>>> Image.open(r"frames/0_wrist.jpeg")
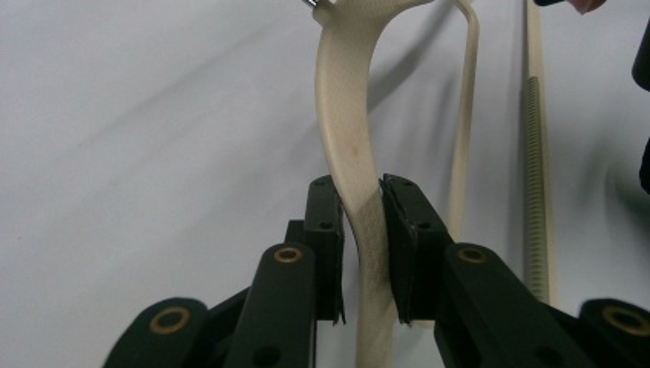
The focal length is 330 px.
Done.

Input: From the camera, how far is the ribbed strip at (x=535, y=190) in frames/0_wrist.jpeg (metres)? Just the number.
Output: 0.156
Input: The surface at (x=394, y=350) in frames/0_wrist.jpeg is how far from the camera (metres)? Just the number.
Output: 0.100
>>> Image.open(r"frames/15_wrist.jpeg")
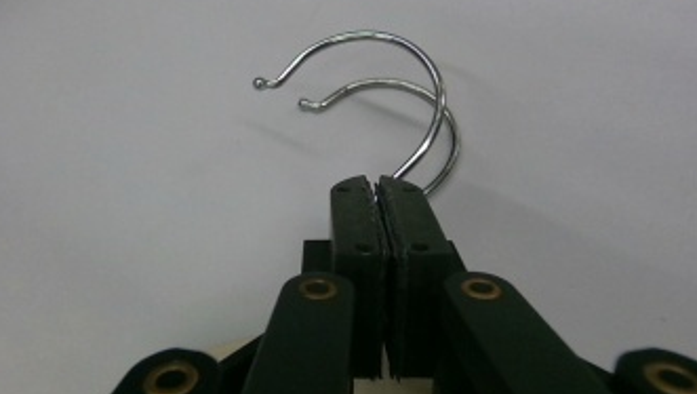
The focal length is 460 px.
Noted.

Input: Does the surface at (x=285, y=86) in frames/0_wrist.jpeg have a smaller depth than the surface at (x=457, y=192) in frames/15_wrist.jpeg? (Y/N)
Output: N
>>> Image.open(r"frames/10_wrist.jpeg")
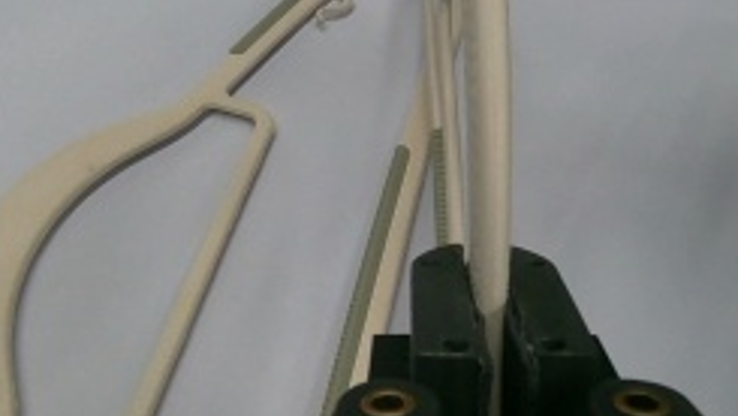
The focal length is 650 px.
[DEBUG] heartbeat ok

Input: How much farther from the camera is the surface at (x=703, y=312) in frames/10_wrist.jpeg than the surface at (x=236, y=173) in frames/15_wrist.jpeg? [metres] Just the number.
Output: 0.081
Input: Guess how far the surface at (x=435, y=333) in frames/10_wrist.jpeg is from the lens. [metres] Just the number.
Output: 0.082
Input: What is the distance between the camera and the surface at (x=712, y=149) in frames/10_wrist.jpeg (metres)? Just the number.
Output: 0.276
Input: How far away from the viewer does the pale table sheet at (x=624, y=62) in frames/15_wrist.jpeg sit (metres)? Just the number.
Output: 0.143
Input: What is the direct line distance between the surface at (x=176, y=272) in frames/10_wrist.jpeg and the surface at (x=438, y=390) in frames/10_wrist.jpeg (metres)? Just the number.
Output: 0.144
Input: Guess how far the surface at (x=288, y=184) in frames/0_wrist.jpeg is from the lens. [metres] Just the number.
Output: 0.134
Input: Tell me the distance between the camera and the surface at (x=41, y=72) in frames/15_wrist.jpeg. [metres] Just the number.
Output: 0.168
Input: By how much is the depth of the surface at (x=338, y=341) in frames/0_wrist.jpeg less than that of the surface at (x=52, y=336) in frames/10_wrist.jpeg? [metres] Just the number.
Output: 0.088
